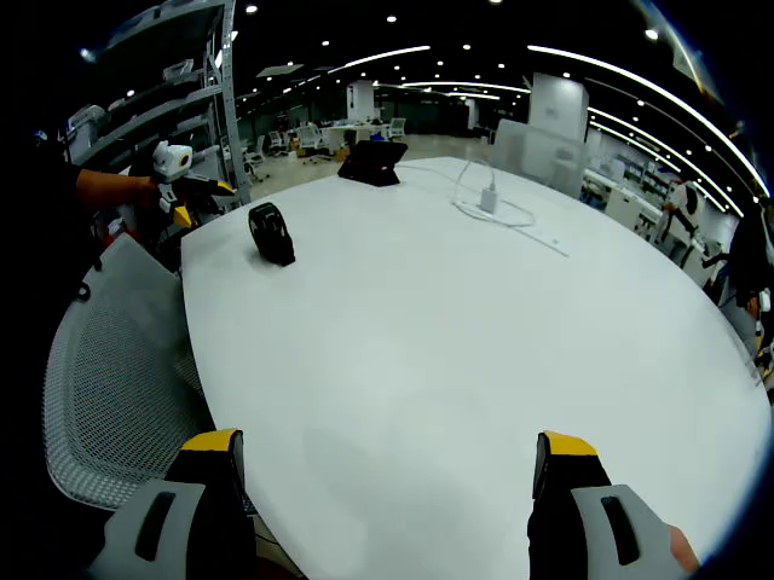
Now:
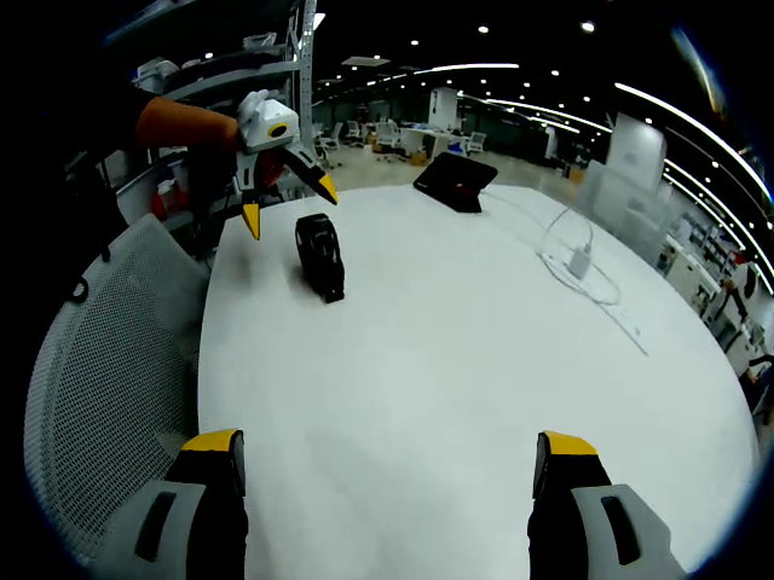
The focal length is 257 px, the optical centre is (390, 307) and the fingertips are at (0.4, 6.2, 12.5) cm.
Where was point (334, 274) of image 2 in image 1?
[284, 245]
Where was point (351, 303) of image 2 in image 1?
[301, 263]
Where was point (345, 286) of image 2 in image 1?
[294, 252]
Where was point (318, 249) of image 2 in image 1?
[269, 226]
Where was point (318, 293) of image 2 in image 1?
[274, 262]
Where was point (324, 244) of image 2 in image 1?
[273, 221]
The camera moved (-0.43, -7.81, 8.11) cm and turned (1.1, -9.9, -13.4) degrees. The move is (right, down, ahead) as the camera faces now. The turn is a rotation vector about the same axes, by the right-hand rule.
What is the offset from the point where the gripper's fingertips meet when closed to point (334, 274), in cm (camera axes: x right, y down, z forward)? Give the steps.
In image 1: (284, 245)
Lens distortion: too large to triangulate
Depth ≈ 30.4 cm
Right of the camera ≈ -6.8 cm
Down from the camera ≈ -3.9 cm
From the fingertips = (right, down, depth) − fingertips = (-6.8, -3.9, 30.4) − (0.4, 6.2, 12.5) = (-7.2, -10.1, 17.9) cm
Between the fingers? no
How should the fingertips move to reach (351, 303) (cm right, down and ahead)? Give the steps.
In image 1: (301, 263)
Lens distortion: too large to triangulate
Depth ≈ 30.6 cm
Right of the camera = (x − centre x) × depth ÷ focal length = (351 − 390) × 30.6 ÷ 257 = -4.6 cm
Down from the camera = (y − centre y) × depth ÷ focal length = (303 − 307) × 30.6 ÷ 257 = -0.5 cm
From the fingertips = (right, down, depth) − fingertips = (-4.6, -0.5, 30.6) − (0.4, 6.2, 12.5) = (-5.0, -6.7, 18.1) cm
Between the fingers? no
